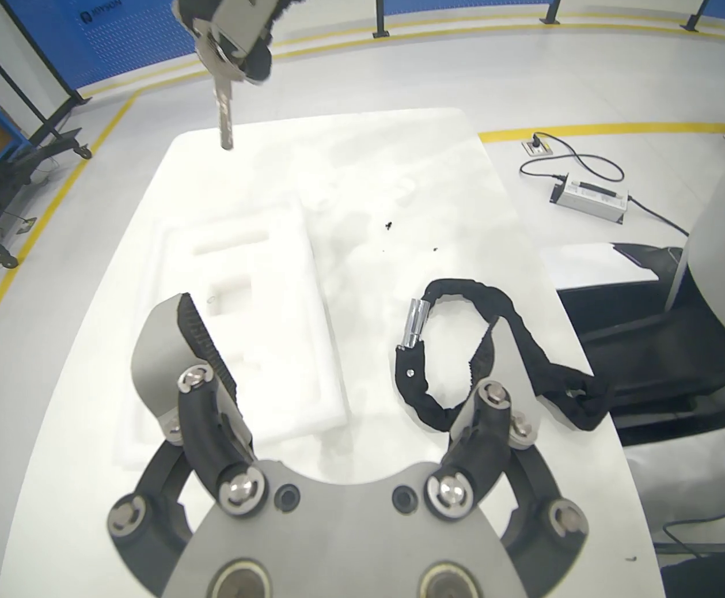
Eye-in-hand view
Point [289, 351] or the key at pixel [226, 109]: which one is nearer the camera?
The key at pixel [226, 109].
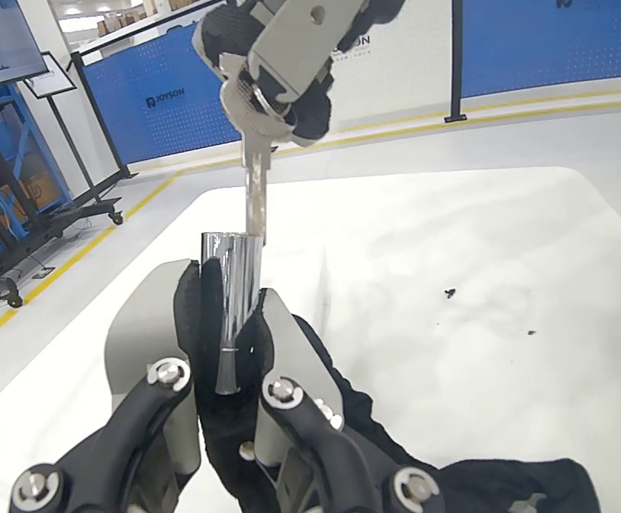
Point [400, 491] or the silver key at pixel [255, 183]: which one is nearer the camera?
Point [400, 491].
